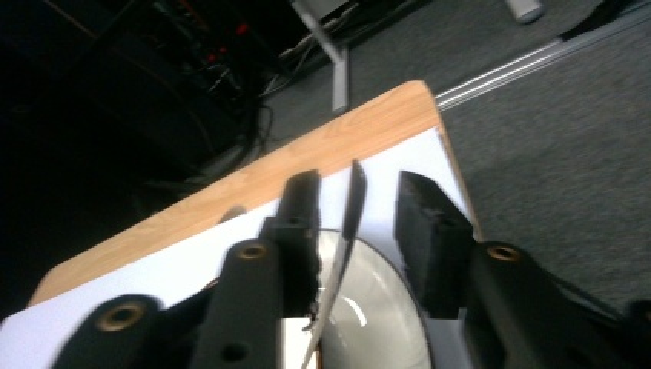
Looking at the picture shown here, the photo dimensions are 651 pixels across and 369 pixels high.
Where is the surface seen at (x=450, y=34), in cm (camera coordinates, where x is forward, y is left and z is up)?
(129.6, -49.1, 58.3)

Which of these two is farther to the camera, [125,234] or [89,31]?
[89,31]

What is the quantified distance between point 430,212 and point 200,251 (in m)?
0.322

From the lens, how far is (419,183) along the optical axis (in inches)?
3.82

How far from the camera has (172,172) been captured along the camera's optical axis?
5.349 ft

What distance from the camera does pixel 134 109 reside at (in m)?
1.350

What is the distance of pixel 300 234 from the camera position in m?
0.075

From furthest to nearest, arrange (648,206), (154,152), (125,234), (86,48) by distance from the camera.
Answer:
1. (154,152)
2. (86,48)
3. (648,206)
4. (125,234)

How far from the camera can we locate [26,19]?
1.024 m

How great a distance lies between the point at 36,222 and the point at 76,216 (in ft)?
0.432

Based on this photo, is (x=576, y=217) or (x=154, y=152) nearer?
(x=576, y=217)

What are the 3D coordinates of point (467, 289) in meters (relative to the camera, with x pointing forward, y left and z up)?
(0.074, -0.032, -0.023)

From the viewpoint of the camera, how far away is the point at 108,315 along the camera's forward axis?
0.056 m

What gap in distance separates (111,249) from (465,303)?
61.2 cm

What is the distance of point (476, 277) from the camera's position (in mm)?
67

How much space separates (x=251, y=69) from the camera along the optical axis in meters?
2.004

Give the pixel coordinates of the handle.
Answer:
(349, 211)

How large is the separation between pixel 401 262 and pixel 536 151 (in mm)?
820
